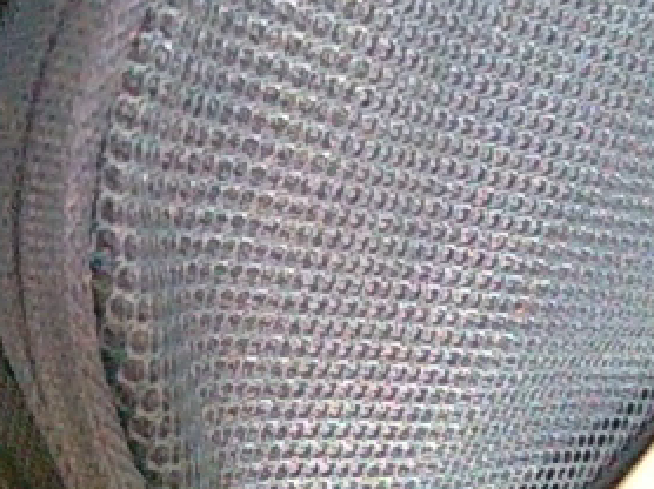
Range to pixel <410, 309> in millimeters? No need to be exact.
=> 100mm
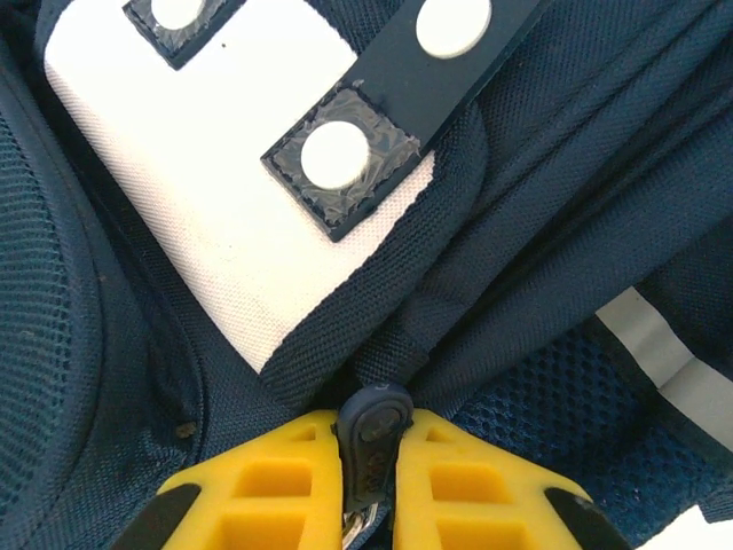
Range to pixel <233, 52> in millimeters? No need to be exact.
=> 93mm
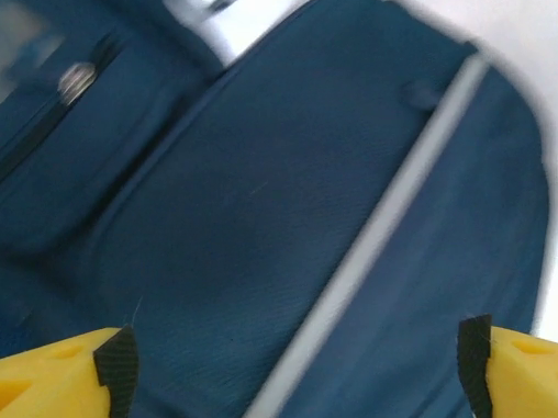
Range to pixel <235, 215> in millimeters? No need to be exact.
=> 191mm
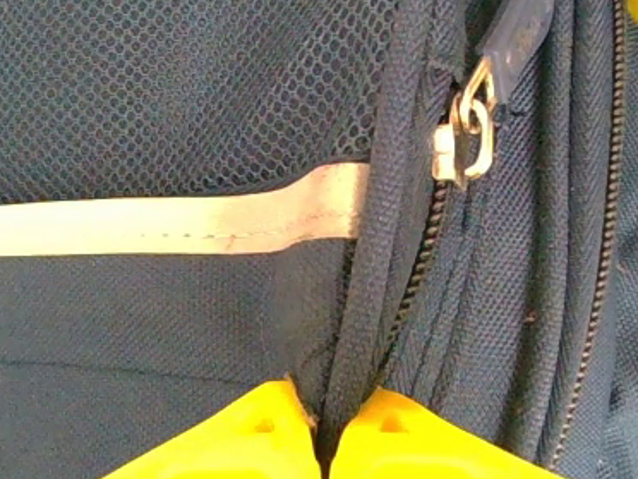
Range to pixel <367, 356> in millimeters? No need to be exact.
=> 87mm
